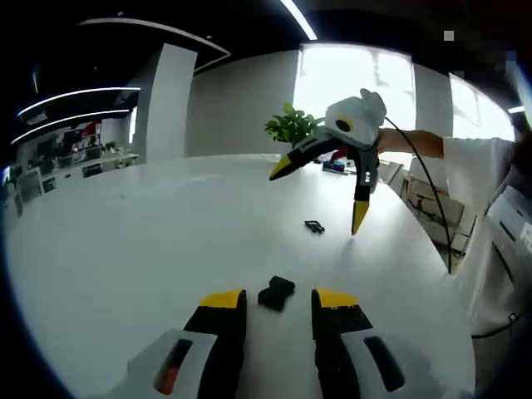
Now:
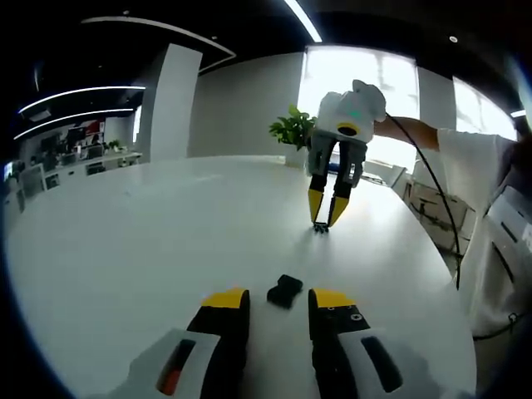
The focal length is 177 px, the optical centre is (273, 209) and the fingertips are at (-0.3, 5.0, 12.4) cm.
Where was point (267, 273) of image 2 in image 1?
[261, 274]
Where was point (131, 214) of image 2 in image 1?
[126, 216]
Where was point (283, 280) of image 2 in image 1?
[275, 281]
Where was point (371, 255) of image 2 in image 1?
[368, 253]
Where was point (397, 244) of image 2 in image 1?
[396, 241]
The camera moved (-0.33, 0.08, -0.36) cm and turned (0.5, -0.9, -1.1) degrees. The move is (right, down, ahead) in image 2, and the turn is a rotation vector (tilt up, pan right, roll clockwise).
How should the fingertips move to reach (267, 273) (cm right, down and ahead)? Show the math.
Same point in image 1: (261, 274)
Lens distortion: small
Without the rotation = (261, 274) rotated by (-0.5, 0.9, 1.1) degrees = (262, 275)
Disparity in x = 262 - 267 = -5 px, too small to triangulate
Depth ≈ 15.2 cm
Right of the camera ≈ -0.6 cm
Down from the camera ≈ 5.8 cm
From the fingertips = (right, down, depth) - fingertips = (-0.6, 5.8, 15.2) - (-0.3, 5.0, 12.4) = (-0.3, 0.8, 2.8) cm
Between the fingers? no
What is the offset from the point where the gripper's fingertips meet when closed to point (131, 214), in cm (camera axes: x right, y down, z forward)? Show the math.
Same point in image 1: (126, 216)
Lens distortion: too large to triangulate
Depth ≈ 21.0 cm
Right of the camera ≈ -22.3 cm
Down from the camera ≈ 0.9 cm
From the fingertips = (right, down, depth) - fingertips = (-22.3, 0.9, 21.0) - (-0.3, 5.0, 12.4) = (-22.0, -4.1, 8.6) cm
Between the fingers? no
